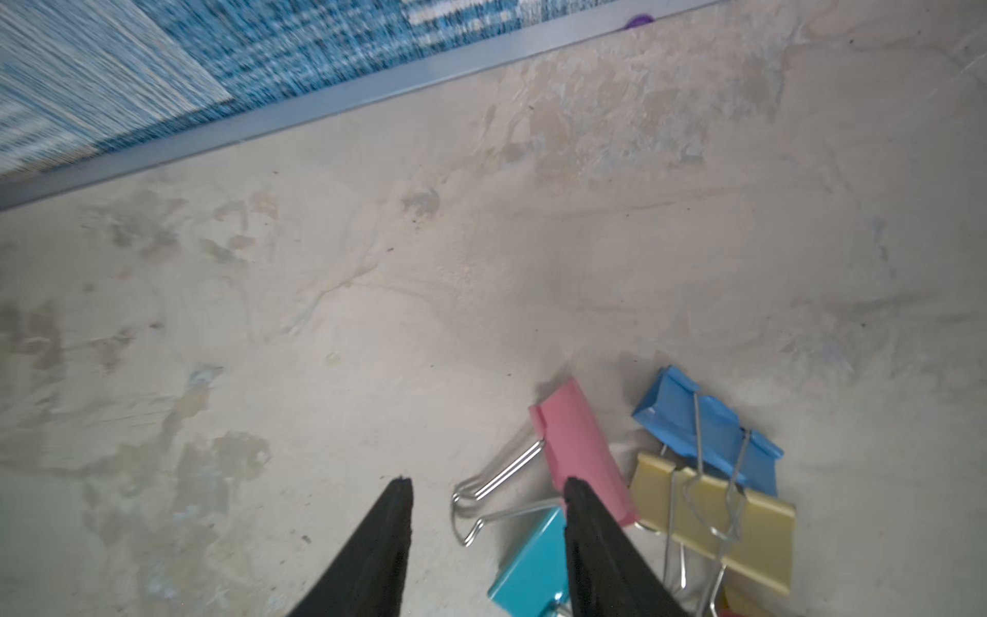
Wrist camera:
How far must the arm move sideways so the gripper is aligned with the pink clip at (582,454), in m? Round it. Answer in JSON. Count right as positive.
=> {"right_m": 0.04}
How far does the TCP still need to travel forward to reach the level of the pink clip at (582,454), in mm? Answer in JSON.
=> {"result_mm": 34}
